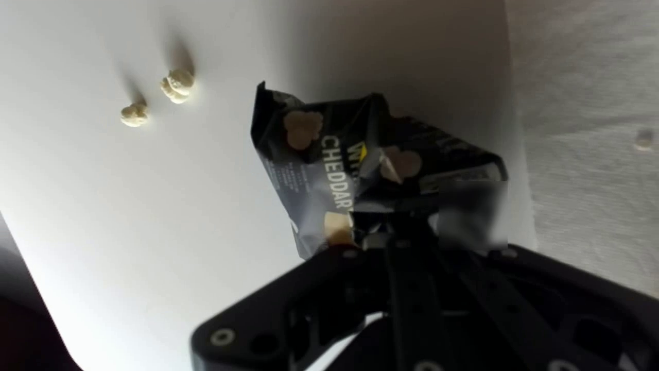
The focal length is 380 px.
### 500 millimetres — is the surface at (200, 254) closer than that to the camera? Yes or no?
yes

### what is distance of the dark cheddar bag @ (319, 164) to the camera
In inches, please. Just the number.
5.6

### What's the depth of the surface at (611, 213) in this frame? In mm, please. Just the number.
172

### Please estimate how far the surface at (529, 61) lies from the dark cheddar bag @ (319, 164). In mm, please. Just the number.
102

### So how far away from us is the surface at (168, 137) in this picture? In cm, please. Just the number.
26.9

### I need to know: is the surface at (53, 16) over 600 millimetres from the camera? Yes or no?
no

